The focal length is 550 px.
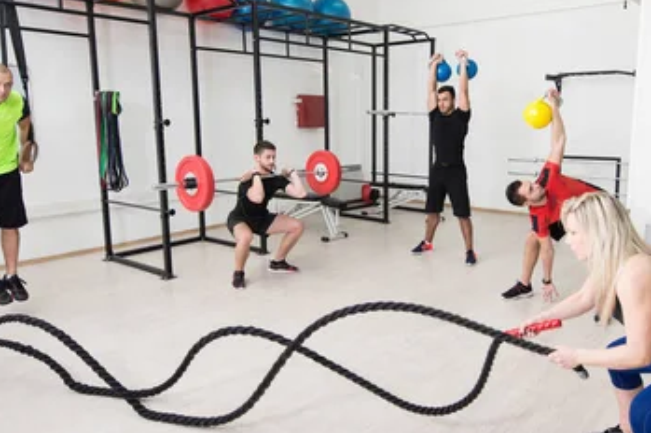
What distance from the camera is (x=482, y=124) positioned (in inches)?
285

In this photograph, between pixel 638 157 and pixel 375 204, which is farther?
pixel 375 204

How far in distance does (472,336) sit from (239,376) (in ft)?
4.05

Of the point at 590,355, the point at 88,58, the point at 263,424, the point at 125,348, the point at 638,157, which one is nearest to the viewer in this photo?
the point at 590,355

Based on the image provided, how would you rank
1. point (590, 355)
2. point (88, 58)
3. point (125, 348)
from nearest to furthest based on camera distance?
1. point (590, 355)
2. point (125, 348)
3. point (88, 58)

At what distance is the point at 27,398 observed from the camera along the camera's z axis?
97.4 inches

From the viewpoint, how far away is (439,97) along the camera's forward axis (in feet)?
14.6

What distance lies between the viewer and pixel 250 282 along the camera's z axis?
162 inches

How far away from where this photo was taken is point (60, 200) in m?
4.97

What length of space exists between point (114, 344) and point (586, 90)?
226 inches

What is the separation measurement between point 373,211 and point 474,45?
2596 millimetres

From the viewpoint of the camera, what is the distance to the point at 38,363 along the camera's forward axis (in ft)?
9.21

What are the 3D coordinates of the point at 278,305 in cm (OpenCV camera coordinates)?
(-29, 57, 361)

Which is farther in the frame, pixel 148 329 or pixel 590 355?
pixel 148 329

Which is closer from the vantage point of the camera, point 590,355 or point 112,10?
point 590,355

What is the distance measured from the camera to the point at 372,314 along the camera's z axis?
3273 millimetres

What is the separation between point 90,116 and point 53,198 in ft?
2.56

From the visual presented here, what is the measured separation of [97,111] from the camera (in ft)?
14.6

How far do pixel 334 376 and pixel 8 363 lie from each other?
1.59m

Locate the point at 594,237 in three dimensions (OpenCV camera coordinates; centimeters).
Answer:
(72, 6, 143)

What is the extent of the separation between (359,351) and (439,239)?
278 cm

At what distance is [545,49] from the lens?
6552mm

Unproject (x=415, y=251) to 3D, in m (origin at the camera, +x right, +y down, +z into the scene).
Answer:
(0.80, 0.30, 4.84)
